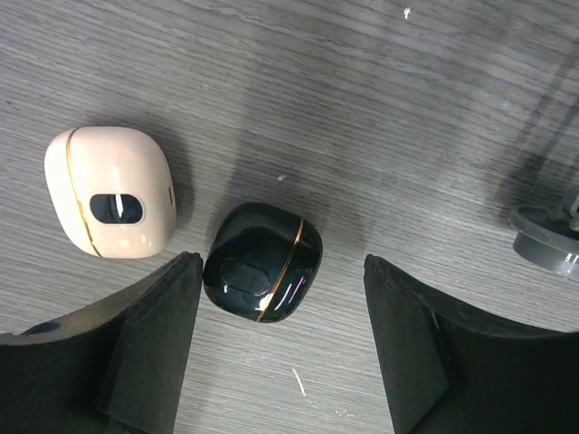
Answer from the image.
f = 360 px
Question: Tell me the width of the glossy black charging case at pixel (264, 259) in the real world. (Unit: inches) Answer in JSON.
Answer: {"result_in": 1.6}

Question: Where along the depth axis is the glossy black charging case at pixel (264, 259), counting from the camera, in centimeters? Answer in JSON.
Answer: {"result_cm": 13.4}

